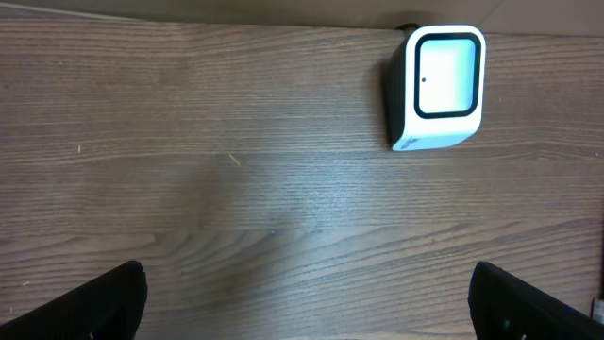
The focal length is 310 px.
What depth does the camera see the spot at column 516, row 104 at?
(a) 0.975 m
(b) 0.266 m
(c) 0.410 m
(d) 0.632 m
c

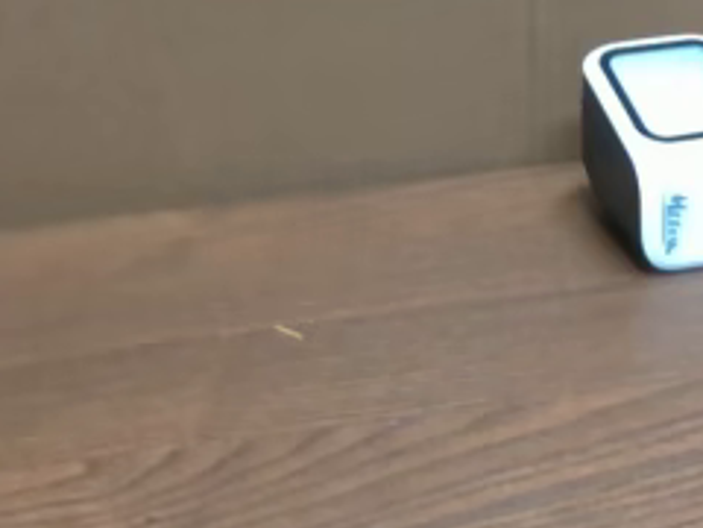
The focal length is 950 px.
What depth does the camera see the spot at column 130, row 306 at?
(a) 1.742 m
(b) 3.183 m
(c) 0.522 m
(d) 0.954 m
c

